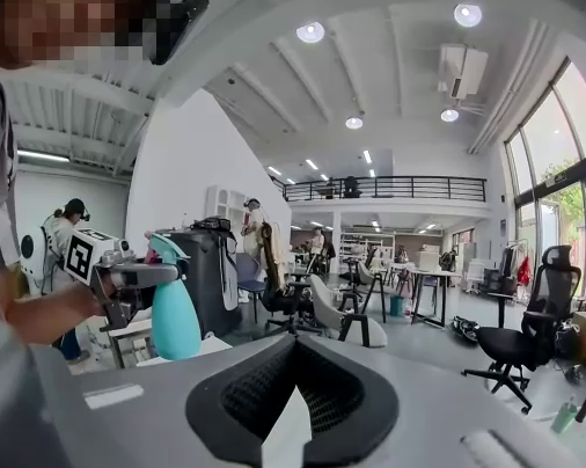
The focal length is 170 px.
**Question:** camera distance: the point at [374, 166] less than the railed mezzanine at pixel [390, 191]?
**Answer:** nope

